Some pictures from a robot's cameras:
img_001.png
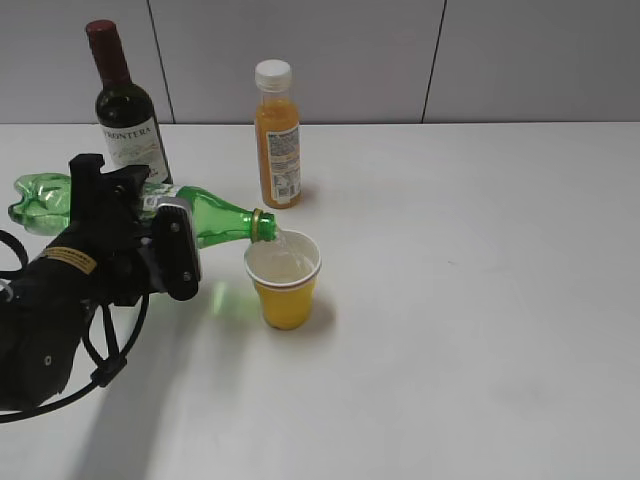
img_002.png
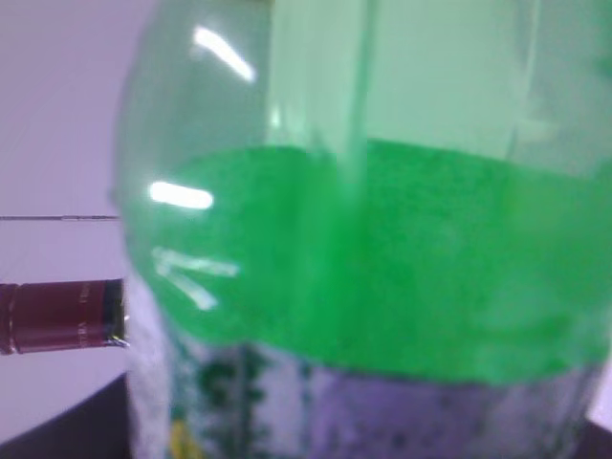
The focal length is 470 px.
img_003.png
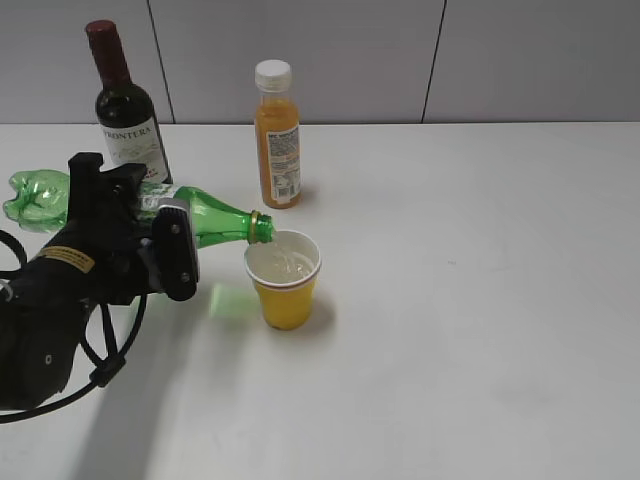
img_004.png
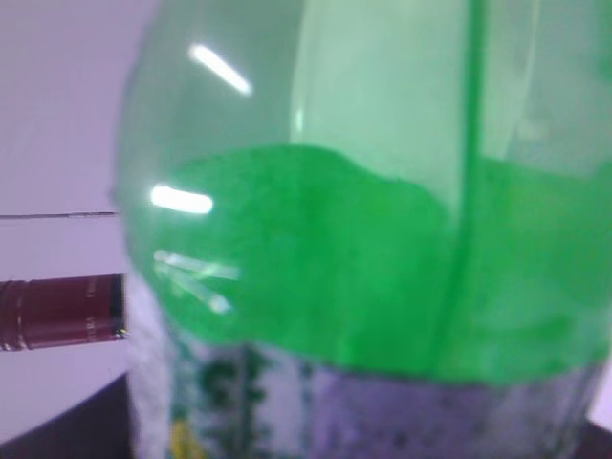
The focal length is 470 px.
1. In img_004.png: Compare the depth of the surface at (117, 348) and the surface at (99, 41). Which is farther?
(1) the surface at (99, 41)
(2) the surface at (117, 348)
2
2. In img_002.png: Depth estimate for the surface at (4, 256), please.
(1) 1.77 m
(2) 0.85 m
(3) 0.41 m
3
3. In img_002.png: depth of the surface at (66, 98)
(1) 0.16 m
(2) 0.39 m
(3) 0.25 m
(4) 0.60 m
2
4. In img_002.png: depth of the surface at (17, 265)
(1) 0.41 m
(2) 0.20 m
1
